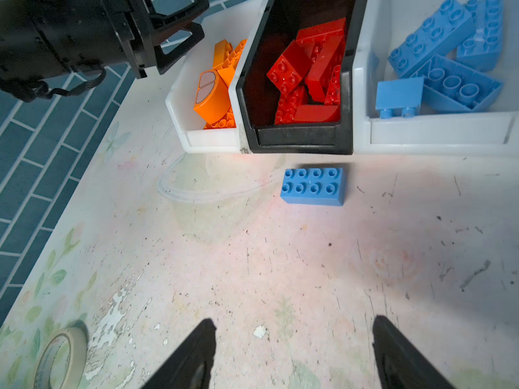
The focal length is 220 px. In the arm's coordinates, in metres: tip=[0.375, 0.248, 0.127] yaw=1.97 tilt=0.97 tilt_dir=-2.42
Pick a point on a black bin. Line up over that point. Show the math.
Black bin: pixel (288, 15)
Where the gripper would land: (344, 319)
Offset right in the picture ≈ -0.023 m
Offset up in the picture ≈ 0.323 m
Picture right, in the arm's axes = (cos(yaw), sin(yaw)) = (cos(1.97), sin(1.97)) = (-0.389, 0.921)
Picture up, in the arm's axes = (-sin(yaw), cos(yaw)) = (-0.921, -0.389)
Move = offset right × picture right + offset up × picture up = -0.023 × (-0.389, 0.921) + 0.323 × (-0.921, -0.389) = (-0.289, -0.147) m
Goal = tip + move = (0.375, 0.248) + (-0.289, -0.147) = (0.086, 0.101) m
Distance to move = √((-0.289)² + (-0.147)²) = 0.324 m
Lined up before the move (within 0.02 m)? 0.324 ≥ 0.02, so no
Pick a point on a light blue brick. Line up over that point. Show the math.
Light blue brick: pixel (400, 93)
Where the gripper would land: (344, 319)
Offset right in the picture ≈ 0.072 m
Offset up in the picture ≈ 0.148 m
Picture right, in the arm's axes = (cos(yaw), sin(yaw)) = (cos(1.97), sin(1.97)) = (-0.389, 0.921)
Picture up, in the arm's axes = (-sin(yaw), cos(yaw)) = (-0.921, -0.389)
Move = offset right × picture right + offset up × picture up = 0.072 × (-0.389, 0.921) + 0.148 × (-0.921, -0.389) = (-0.164, 0.009) m
Goal = tip + move = (0.375, 0.248) + (-0.164, 0.009) = (0.211, 0.257) m
Distance to move = √((-0.164)² + 0.009²) = 0.164 m
Lined up before the move (within 0.02 m)? 0.164 ≥ 0.02, so no
